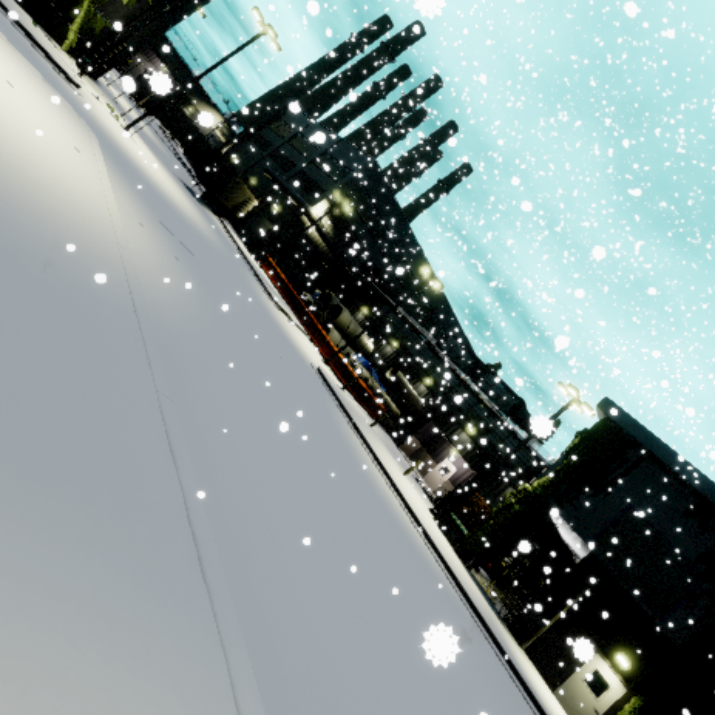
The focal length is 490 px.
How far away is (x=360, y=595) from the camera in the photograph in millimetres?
9636

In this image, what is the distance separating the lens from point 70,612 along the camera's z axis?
12.1ft

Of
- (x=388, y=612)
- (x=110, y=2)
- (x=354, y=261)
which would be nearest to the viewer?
(x=388, y=612)

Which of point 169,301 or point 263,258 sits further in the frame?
point 263,258

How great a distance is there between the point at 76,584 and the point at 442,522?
2313 cm

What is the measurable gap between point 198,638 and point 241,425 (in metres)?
6.18

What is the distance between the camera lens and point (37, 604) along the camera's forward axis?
3.52 metres

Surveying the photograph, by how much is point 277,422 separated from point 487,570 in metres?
23.3

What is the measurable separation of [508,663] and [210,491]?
14.6m

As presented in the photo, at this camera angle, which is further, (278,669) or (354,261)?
(354,261)

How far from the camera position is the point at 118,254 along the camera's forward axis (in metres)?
10.4

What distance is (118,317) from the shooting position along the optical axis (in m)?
8.10

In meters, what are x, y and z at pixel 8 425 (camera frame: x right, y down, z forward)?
(-2.83, 0.54, 4.42)

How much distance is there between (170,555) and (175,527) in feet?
1.41

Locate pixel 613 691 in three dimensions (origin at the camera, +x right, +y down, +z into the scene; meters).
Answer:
(9.92, 12.81, 18.87)

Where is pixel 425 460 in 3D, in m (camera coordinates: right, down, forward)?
(5.67, 8.32, 40.29)

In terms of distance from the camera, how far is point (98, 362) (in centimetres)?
652

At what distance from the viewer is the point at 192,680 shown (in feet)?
13.7

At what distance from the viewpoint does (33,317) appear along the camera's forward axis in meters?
5.93

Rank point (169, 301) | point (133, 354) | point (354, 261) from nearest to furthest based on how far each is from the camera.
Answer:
1. point (133, 354)
2. point (169, 301)
3. point (354, 261)

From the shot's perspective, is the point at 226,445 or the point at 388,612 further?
the point at 388,612

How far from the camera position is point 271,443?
11.5m

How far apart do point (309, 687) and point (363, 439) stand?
1857 centimetres
